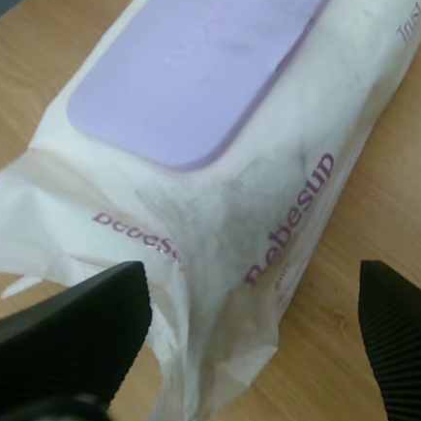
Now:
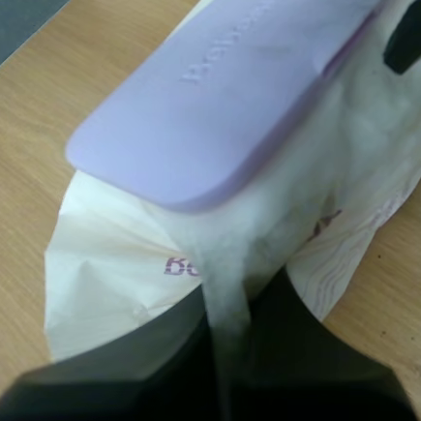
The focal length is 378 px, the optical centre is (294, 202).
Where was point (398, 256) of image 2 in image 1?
[333, 218]
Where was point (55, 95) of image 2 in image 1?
[42, 54]
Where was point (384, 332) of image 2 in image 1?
[311, 283]
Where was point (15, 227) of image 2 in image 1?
out of view
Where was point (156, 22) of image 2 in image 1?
out of view
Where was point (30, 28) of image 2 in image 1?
out of view
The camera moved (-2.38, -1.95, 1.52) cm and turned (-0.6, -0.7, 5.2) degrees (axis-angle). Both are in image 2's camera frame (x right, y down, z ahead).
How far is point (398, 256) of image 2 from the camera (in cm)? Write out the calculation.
In image 1: (333, 218)
Lens distortion: small
Without the rotation = (333, 218) rotated by (0.6, 0.7, -5.2) degrees = (339, 210)
Shift in x = 339 - 398 = -59 px
Pixels from centre = 339 - 294 = 45 px
Depth = (focal length * move right - pixels from centre * move ahead) / shift = (378 * (-2.38) - 45 * 1.52) / (-59) = (-899.64 - 68.4) / (-59) = -968.04 / (-59) = 16.4 cm
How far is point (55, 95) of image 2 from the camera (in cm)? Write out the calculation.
In image 1: (42, 54)
Lens distortion: small
Without the rotation = (42, 54) rotated by (0.6, 0.7, -5.2) degrees = (35, 74)
Shift in y = 74 - 95 = -21 px
Pixels from centre = 74 - 202 = -128 px
Depth = (focal length * move down - pixels from centre * move ahead) / shift = (378 * (-1.95) - (-128) * 1.52) / (-21) = (-737.1 - (-194.56)) / (-21) = -542.54 / (-21) = 25.8 cm
